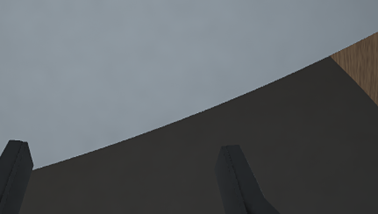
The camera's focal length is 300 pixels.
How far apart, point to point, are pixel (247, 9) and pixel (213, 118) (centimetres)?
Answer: 41.4 centimetres
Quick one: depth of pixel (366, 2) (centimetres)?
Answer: 21.1 centimetres
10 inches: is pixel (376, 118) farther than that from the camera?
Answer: yes
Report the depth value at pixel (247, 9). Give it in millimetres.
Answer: 200 millimetres
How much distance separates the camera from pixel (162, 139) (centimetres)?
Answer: 61.1 centimetres
